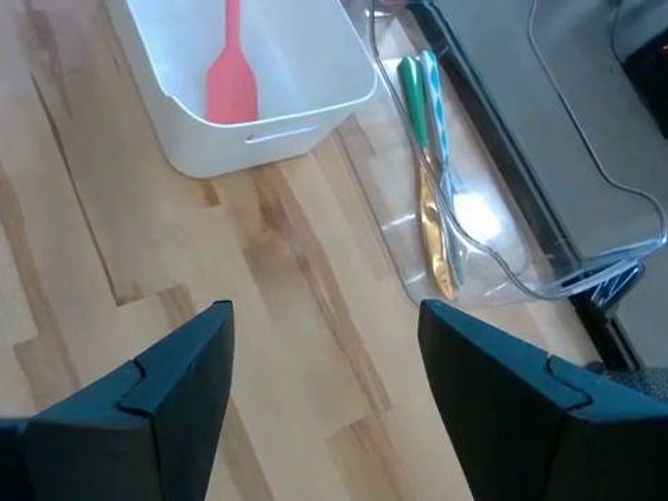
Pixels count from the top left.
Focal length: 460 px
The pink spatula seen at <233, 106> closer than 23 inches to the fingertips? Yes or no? yes
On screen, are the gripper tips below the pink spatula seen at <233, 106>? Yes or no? yes
